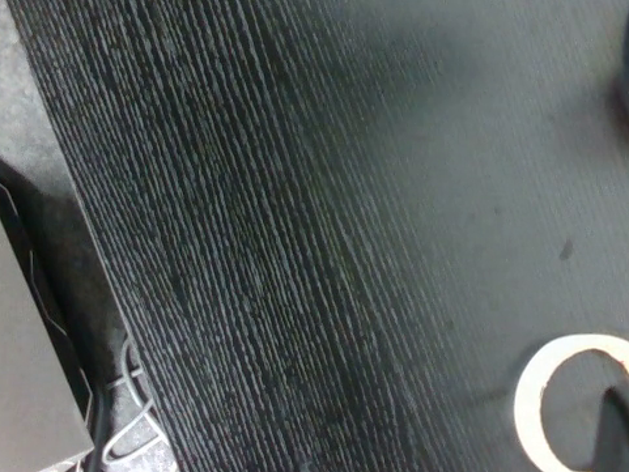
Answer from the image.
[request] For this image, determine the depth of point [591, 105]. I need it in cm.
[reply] 49.7 centimetres
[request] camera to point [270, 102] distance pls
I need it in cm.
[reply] 45.5 centimetres
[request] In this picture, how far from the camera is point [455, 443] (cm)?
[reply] 46.8 centimetres
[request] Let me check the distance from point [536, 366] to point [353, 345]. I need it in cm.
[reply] 11.5 centimetres
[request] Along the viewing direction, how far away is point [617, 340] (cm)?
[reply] 49.0 centimetres
